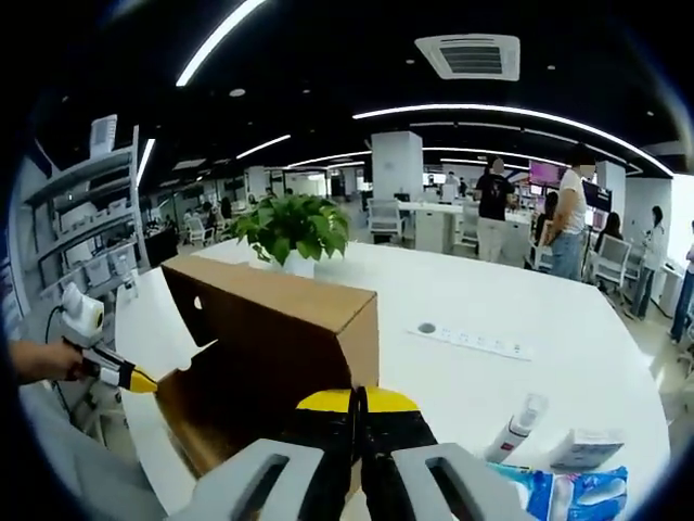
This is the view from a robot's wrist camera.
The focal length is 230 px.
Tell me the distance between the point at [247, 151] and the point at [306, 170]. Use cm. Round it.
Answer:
Around 169 centimetres, point to point.
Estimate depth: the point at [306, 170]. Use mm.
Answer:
5528 millimetres, roughly.
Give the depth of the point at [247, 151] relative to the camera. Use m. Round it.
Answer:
Roughly 4.74 metres.
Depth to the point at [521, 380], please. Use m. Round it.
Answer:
0.31 metres or so.
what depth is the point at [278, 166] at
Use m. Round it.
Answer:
I'd estimate 5.54 metres.
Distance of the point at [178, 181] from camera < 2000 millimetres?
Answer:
No.
